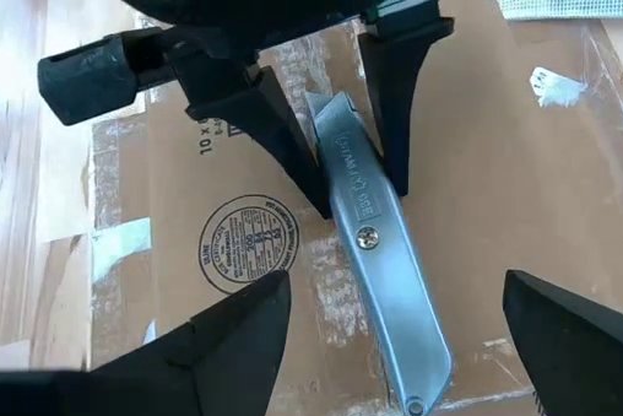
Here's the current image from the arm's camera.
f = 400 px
The distance from the gripper fingertips to the grey utility knife near (377, 241) is what? Measure in millimetres. A rough figure will do. Approximately 62 mm.
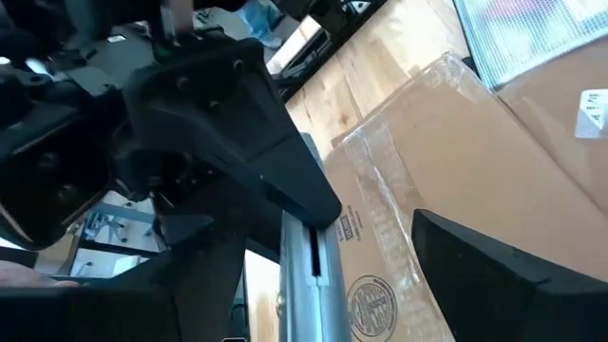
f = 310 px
The distance from the gripper fingertips to the box near (442, 155) is what? Measure in millimetres. A rough figure will do. Approximately 161 mm.
